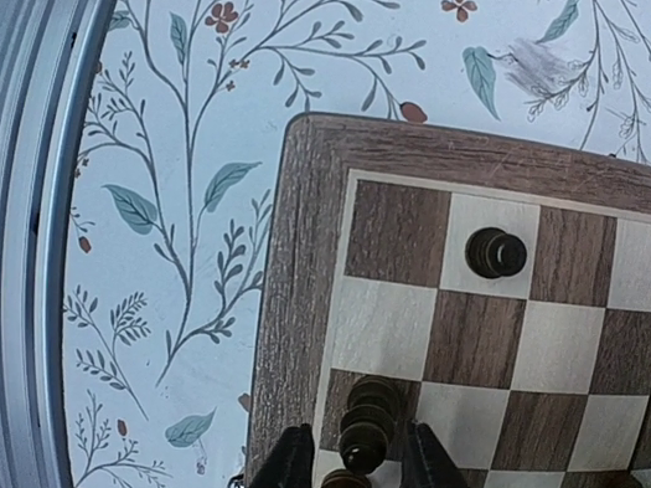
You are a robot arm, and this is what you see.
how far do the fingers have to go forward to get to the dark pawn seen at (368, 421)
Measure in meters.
about 0.007m

